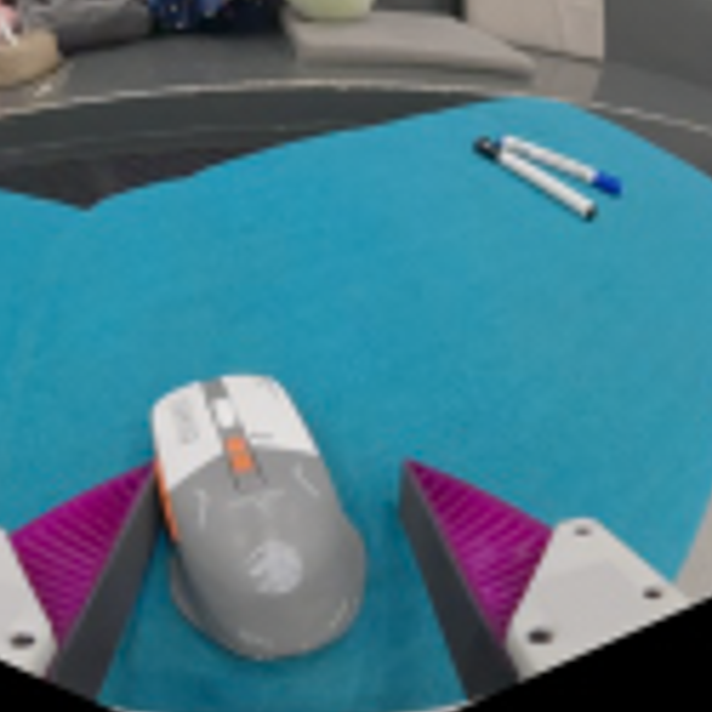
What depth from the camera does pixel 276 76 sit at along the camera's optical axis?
0.638 meters

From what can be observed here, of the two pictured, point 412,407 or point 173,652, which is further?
point 412,407

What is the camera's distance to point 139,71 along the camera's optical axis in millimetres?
657

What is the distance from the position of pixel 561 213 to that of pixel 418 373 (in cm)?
24.7

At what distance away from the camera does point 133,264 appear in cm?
29.9

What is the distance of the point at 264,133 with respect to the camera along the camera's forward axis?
657 millimetres

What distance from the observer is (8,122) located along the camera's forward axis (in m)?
0.535

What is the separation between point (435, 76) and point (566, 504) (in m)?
0.710

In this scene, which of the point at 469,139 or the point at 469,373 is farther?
the point at 469,139

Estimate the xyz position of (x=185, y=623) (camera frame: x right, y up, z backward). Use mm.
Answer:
(-59, -103, -159)

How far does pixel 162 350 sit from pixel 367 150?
307 millimetres

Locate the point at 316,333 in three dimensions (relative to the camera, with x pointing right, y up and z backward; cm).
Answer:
(-2.2, 1.2, -27.4)

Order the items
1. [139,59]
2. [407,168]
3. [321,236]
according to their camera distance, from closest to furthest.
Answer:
1. [321,236]
2. [407,168]
3. [139,59]

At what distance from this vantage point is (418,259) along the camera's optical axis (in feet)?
1.092

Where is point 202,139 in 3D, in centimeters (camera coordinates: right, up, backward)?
(-21.7, 30.8, -64.3)

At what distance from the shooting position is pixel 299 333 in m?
0.272

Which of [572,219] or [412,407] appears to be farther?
[572,219]

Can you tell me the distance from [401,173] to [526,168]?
128 mm

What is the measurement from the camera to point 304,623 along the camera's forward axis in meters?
0.139

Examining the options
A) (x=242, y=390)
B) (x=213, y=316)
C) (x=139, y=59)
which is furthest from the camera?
(x=139, y=59)

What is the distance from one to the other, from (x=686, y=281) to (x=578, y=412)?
22.1 centimetres

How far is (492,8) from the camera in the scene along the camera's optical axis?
3.264 feet

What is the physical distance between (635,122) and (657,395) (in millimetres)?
751
